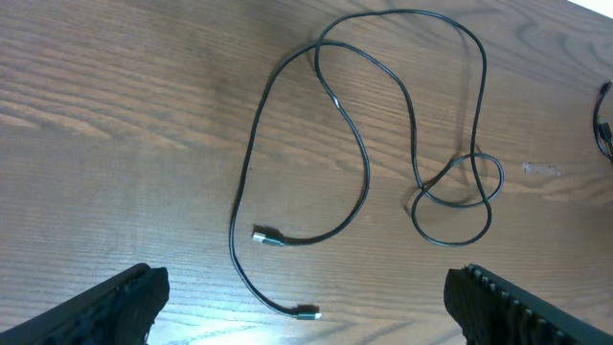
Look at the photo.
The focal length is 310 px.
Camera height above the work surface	34.8 cm
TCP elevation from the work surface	25.5 cm
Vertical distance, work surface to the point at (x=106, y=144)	0.0 cm
